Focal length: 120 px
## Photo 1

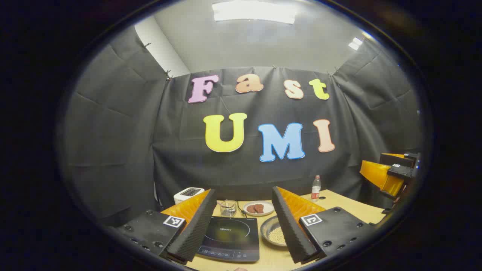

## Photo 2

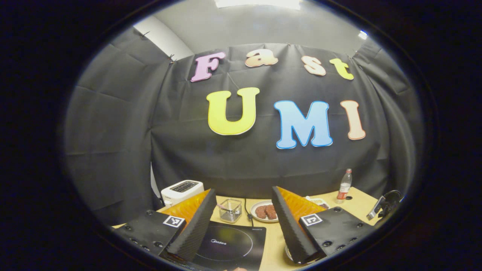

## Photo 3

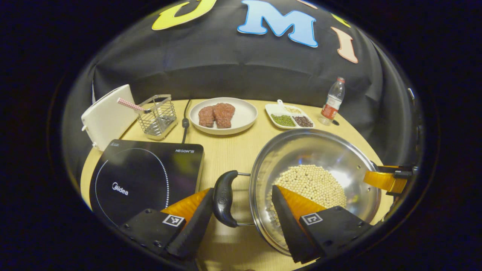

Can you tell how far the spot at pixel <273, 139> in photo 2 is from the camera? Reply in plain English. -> The depth is 68.6 centimetres.
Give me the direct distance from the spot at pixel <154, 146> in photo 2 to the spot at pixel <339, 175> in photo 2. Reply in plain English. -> Roughly 140.0 centimetres.
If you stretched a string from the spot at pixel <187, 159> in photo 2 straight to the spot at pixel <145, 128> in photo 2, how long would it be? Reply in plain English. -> Close to 46.2 centimetres.
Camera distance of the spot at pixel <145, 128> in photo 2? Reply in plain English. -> It's about 72.0 centimetres away.
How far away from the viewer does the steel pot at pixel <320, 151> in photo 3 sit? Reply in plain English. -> 22.7 centimetres.
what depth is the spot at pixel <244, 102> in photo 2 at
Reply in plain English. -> Roughly 71.9 centimetres from the viewpoint.
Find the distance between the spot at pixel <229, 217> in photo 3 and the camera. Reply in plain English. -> 10.1 centimetres from the camera.
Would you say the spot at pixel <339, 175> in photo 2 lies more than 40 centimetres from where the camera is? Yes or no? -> Yes.
